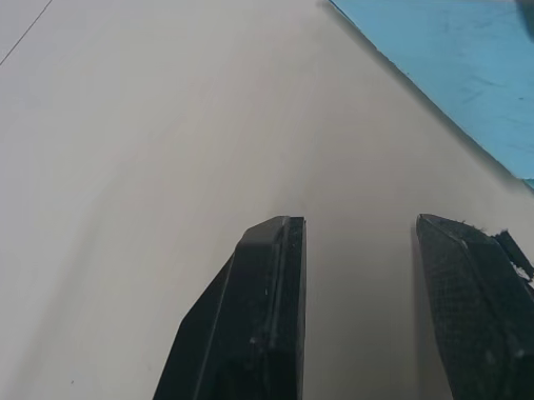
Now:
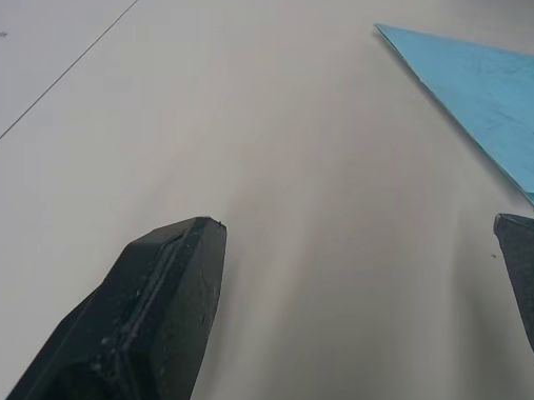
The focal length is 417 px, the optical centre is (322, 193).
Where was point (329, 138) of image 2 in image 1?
[277, 132]
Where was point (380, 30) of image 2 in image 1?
out of view
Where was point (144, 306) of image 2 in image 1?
on the gripper
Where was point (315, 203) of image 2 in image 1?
[267, 216]
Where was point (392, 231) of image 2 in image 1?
[362, 238]
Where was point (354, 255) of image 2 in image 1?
[318, 275]
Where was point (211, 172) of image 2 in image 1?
[141, 194]
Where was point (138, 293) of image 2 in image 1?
on the gripper
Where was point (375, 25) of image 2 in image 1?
out of view
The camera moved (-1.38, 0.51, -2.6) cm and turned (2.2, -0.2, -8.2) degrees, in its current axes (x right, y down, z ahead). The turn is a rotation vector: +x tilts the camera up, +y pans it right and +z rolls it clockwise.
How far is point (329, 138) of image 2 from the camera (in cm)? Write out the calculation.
Same point in image 1: (277, 132)
Lens distortion: small
Corrected for the turn = (277, 132) rotated by (-2.2, 0.2, 8.2) degrees = (287, 143)
Shift in x = 287 − 329 = -42 px
Pixels from centre = 287 − 322 = -35 px
Depth = (focal length × move right − pixels from centre × move ahead) / shift = (417 × (-1.38) − (-35) × (-2.6)) / (-42) = (-575.46 − 91) / (-42) = -666.46 / (-42) = 15.9 cm
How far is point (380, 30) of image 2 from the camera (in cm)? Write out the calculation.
Same point in image 1: out of view, so can't triangulate
Depth by eye ≈ 18.8 cm
